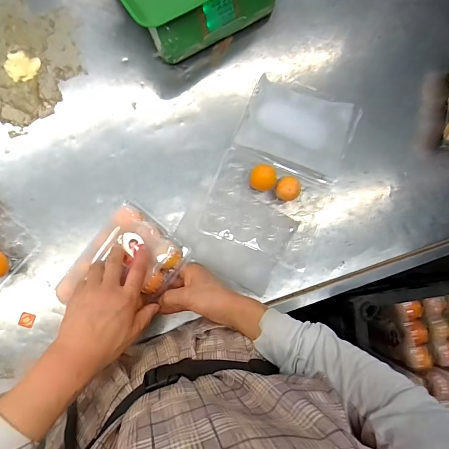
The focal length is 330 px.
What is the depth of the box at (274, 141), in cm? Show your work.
Edge pixels: (310, 94), (246, 248)
Real span ≈ 27.9 cm
Apparent span = √((310 − 246)² + (248 − 94)²) = 167 px
Distance from the camera = focal length × real span ÷ apparent span = 330 × 27.9 ÷ 167 = 55.1 cm
